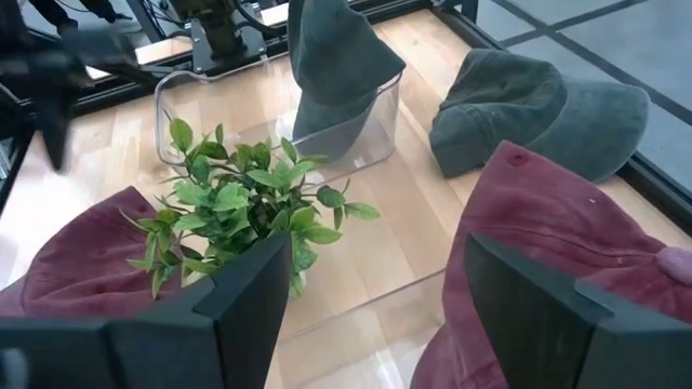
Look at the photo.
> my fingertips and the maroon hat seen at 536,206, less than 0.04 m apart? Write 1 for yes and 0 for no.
0
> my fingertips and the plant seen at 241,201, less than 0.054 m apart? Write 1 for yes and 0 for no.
0
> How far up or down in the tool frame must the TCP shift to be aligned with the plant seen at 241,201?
down: 0.025 m
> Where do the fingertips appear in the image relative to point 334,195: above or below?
below
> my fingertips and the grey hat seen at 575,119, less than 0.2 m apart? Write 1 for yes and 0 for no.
0
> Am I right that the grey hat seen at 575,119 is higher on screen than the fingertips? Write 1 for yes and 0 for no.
1
